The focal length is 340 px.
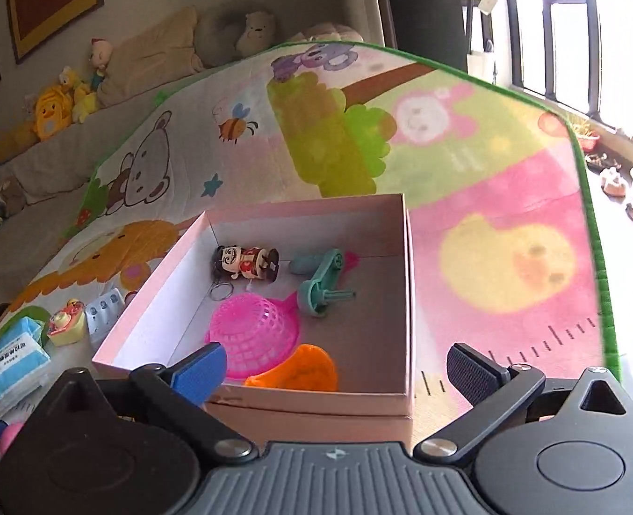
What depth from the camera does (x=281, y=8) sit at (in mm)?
1068

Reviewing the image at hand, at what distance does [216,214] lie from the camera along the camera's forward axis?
0.334 meters

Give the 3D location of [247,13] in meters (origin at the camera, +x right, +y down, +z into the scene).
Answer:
(-0.272, -0.908, 1.054)

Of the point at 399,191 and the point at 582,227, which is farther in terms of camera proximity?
the point at 399,191

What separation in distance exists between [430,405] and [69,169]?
5.434 ft

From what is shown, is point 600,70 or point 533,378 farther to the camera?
point 600,70

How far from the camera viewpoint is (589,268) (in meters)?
0.213

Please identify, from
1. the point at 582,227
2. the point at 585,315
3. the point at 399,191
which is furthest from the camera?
the point at 399,191

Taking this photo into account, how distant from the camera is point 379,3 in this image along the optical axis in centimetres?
65.9

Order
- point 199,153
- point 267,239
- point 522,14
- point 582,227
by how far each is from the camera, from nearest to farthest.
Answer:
point 582,227 → point 267,239 → point 199,153 → point 522,14

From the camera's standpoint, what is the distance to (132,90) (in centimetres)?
108.3

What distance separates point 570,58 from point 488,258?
296.7 cm

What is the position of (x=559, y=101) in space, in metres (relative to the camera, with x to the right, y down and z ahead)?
(2.087, -1.373, 2.258)

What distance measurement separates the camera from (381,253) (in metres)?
0.312

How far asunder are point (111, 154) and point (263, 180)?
57.4 centimetres

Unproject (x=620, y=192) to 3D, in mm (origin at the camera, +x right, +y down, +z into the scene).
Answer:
(1526, -337, 1233)

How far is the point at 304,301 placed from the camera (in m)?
0.265

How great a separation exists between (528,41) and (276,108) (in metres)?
3.405

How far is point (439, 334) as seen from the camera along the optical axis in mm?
238

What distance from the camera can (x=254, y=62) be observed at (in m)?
0.592

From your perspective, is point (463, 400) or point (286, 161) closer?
point (463, 400)

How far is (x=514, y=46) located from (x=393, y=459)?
3998 mm

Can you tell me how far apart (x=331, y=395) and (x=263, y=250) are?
0.213 m
